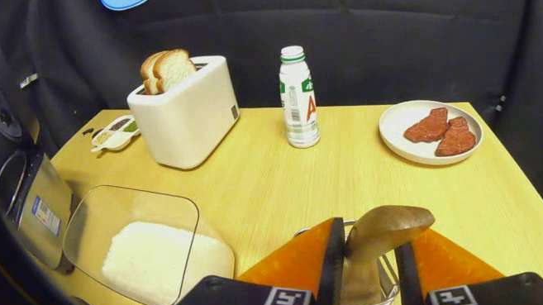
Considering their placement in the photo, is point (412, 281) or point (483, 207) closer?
point (412, 281)

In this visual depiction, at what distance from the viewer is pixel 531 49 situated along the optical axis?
1.400 ft

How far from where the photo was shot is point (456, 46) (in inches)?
20.98

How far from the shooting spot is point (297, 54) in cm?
39.4

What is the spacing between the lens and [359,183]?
391mm

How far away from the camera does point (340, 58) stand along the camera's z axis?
620mm

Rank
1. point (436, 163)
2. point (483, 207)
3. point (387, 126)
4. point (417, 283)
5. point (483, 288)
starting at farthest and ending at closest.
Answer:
point (387, 126), point (436, 163), point (483, 207), point (417, 283), point (483, 288)

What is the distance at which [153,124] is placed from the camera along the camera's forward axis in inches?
17.28

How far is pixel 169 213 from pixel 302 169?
23.2 centimetres

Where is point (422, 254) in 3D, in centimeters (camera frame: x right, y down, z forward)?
(5.9, 5.4, 9.4)

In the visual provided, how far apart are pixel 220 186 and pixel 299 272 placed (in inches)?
14.29

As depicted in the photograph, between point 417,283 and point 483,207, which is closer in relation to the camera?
point 417,283

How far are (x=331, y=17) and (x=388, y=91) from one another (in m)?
0.283

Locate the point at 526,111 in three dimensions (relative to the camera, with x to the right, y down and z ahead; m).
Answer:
(0.753, -0.105, 0.520)

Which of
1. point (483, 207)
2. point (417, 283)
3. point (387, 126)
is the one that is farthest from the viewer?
point (387, 126)

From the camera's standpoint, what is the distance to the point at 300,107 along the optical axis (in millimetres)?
441

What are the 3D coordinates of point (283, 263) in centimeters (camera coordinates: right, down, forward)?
(0.1, 5.5, 10.9)

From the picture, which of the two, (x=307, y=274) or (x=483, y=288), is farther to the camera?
(x=307, y=274)

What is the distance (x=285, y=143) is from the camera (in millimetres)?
518

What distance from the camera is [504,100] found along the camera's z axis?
23.27 inches

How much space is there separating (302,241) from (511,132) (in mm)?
884

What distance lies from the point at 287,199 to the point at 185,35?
0.558 meters
